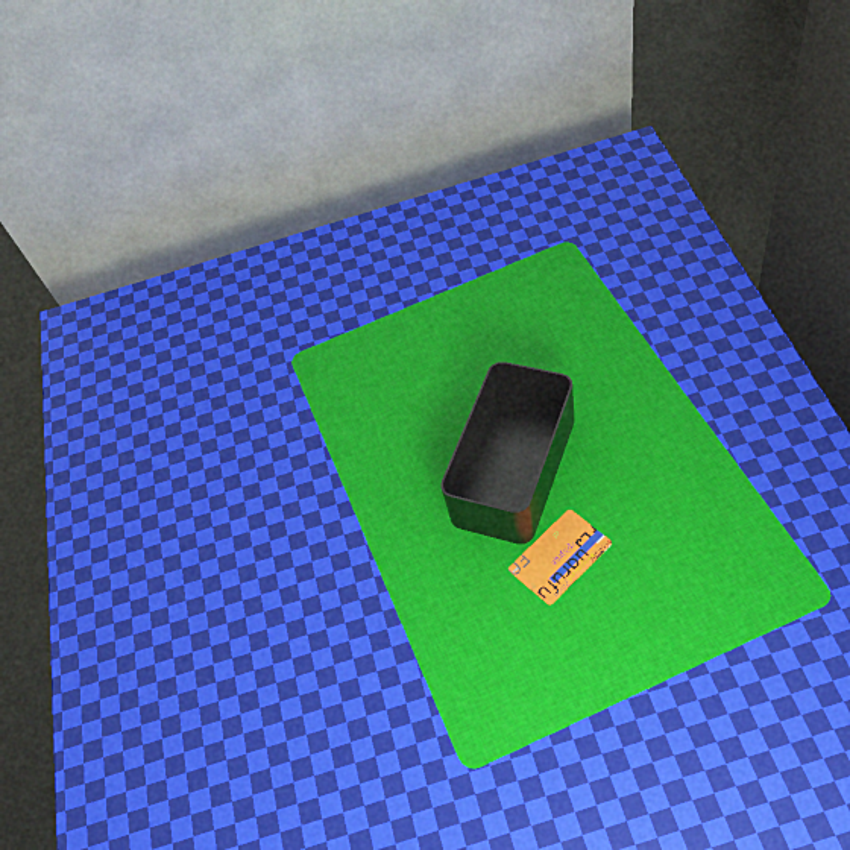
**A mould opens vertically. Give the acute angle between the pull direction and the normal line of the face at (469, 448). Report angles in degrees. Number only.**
89

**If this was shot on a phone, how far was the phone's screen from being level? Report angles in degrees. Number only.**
36

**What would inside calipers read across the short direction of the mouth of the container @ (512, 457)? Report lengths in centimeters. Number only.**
8.2

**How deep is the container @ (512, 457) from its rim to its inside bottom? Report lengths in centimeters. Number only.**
6.0

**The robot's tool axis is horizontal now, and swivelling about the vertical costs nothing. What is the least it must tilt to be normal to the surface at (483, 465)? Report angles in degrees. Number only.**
89

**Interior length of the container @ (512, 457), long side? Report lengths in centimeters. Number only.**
15.6

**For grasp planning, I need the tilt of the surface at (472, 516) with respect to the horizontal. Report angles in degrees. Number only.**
90

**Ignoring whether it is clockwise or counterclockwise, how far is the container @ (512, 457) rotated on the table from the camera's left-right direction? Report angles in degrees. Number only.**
69

